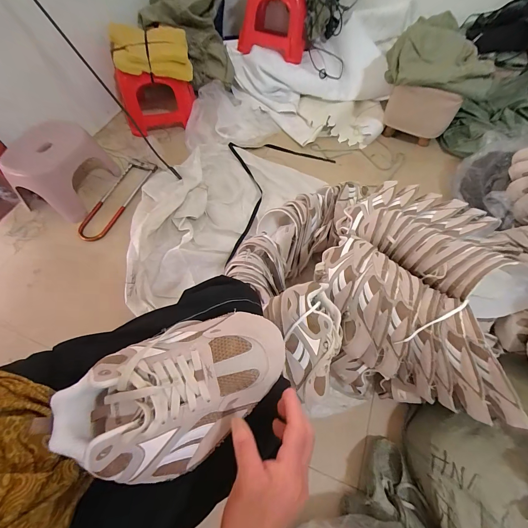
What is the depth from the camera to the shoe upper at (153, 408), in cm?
29.0
